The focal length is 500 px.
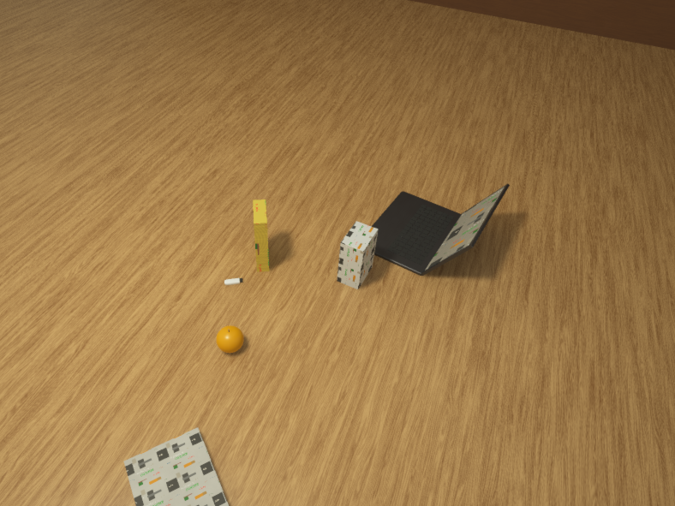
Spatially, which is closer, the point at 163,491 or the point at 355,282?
the point at 163,491

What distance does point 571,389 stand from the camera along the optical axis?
3.926ft

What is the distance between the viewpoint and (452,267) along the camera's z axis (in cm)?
146.7

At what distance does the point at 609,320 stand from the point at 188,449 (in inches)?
44.21

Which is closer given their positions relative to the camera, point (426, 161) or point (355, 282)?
point (355, 282)

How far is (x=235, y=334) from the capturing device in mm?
1177

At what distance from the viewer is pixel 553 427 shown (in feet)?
3.686

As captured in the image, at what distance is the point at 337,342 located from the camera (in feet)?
4.103

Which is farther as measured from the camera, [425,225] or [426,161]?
[426,161]

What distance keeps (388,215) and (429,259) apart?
0.222 m

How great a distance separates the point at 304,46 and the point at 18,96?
130.7 centimetres

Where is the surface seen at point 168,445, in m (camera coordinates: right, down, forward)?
(-0.346, 0.394, 1.018)

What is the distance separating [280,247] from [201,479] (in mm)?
688

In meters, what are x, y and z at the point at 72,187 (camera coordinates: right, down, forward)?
(-0.861, -0.214, 1.614)

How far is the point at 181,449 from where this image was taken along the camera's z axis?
1013 millimetres

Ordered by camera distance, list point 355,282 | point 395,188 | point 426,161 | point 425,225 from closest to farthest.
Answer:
point 355,282 → point 425,225 → point 395,188 → point 426,161

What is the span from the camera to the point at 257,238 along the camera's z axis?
4.303 ft

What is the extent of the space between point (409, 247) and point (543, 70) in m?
1.593

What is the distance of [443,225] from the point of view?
158.0cm

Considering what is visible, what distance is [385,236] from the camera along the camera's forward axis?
5.006 ft

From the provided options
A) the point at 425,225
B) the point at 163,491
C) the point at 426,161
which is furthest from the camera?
the point at 426,161

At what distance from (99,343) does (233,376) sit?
0.340 meters

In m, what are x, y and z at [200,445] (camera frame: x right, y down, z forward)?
(-0.280, 0.396, 1.022)
